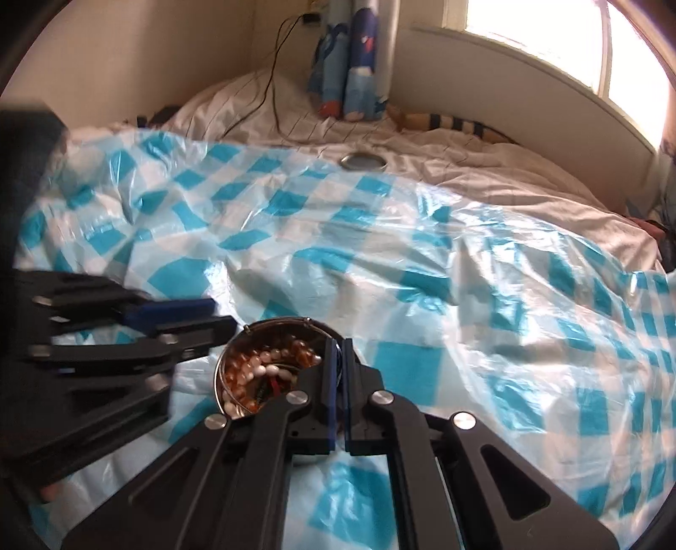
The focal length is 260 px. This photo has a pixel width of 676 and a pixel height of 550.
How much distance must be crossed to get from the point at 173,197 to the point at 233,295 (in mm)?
242

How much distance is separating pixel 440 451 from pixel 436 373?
13.1 centimetres

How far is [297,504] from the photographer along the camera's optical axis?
115mm

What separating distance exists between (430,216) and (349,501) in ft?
1.32

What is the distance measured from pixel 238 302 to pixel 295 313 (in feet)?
0.18

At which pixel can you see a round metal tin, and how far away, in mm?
(221, 383), 141 mm

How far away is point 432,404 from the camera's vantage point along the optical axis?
0.541ft

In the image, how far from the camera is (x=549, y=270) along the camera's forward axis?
28.5 centimetres

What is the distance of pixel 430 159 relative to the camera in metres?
0.54

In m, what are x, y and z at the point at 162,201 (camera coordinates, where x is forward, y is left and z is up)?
(0.332, 0.285, 0.133)

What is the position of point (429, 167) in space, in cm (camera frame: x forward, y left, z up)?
(51.4, -20.0, 25.8)

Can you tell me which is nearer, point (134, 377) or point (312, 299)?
point (134, 377)

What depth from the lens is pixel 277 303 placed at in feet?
0.78

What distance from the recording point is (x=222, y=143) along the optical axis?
48.8 cm

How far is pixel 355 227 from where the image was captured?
334mm

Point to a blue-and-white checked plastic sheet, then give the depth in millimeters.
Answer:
[423,262], 291 millimeters

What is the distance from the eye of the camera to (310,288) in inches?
9.70

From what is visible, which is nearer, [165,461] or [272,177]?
[165,461]

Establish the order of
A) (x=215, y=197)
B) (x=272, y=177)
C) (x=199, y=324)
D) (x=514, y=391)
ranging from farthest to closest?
1. (x=272, y=177)
2. (x=215, y=197)
3. (x=514, y=391)
4. (x=199, y=324)
